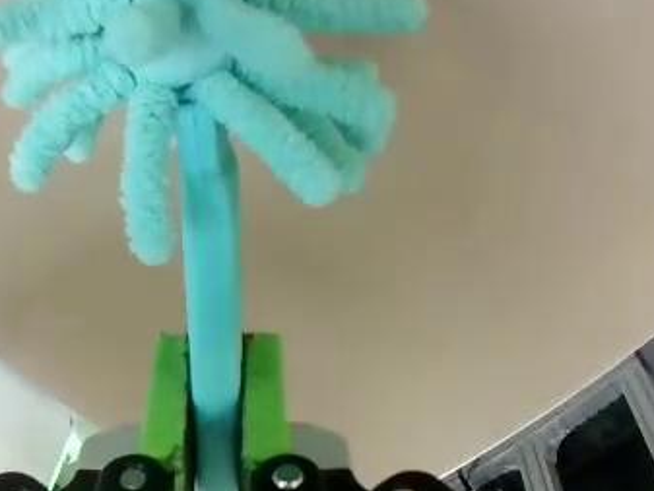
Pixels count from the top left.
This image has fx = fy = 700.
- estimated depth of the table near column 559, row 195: 288 millimeters
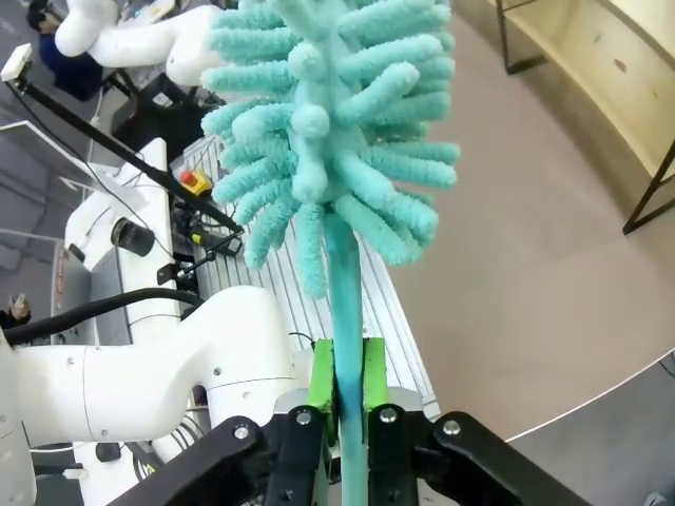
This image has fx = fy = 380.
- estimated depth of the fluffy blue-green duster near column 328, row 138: 91 millimeters
